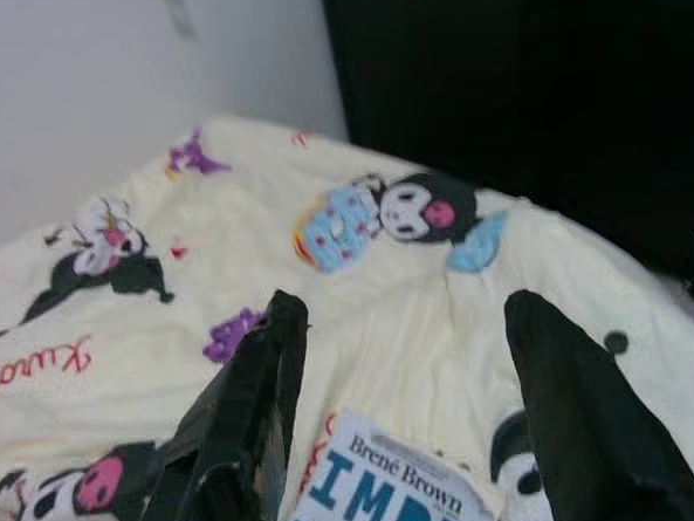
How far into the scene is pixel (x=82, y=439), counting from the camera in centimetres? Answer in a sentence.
It's about 44.2 centimetres away.

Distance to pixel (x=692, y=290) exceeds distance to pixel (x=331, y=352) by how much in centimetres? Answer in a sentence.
It's 63.0 centimetres farther away.

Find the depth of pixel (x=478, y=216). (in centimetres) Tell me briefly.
Approximately 59.9 centimetres.

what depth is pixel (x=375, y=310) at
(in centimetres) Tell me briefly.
47.8 centimetres.

